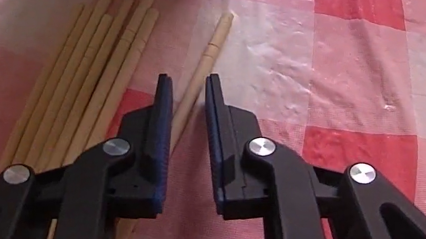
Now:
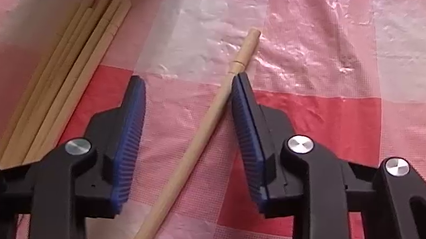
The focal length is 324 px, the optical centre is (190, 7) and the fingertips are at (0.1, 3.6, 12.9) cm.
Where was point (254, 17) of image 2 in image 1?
[302, 44]
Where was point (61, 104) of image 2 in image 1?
[87, 136]
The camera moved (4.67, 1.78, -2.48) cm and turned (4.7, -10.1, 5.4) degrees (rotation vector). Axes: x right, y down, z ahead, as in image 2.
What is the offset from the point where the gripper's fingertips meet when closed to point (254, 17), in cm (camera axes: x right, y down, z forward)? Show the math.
In image 1: (302, 44)
Lens distortion: small
Corrected for the turn = (302, 44) rotated by (-4.7, 10.1, -5.4) degrees = (377, 61)
Shift in x = 377 - 254 = 123 px
Pixels from centre = 377 - 190 = 187 px
Depth = (focal length * move right - pixels from centre * move ahead) / shift = (324 * 4.67 - 187 * (-2.48)) / 123 = (1513.08 - (-463.76)) / 123 = 1976.84 / 123 = 16.1 cm
Right of the camera = (x - centre x) * depth / focal length = (254 - 190) * 16.1 / 324 = 3.2 cm
Down from the camera = (y - centre y) * depth / focal length = (17 - 7) * 16.1 / 324 = 0.5 cm
From the fingertips = (right, down, depth) - fingertips = (3.2, 0.5, 16.1) - (0.1, 3.6, 12.9) = (3.1, -3.1, 3.2) cm
Between the fingers? no
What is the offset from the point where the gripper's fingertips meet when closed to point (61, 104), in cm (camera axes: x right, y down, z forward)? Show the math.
In image 1: (87, 136)
Lens distortion: noticeable, but triangulation still works here
Corrected for the turn = (87, 136) rotated by (-4.7, 10.1, -5.4) degrees = (158, 169)
Shift in x = 158 - 61 = 97 px
Pixels from centre = 158 - 190 = -32 px
Depth = (focal length * move right - pixels from centre * move ahead) / shift = (324 * 4.67 - (-32) * (-2.48)) / 97 = (1513.08 - 79.36) / 97 = 1433.72 / 97 = 14.8 cm
Right of the camera ~ -6.4 cm
Down from the camera ~ 4.8 cm
From the fingertips = (right, down, depth) - fingertips = (-6.4, 4.8, 14.8) - (0.1, 3.6, 12.9) = (-6.5, 1.2, 1.9) cm
Between the fingers? no
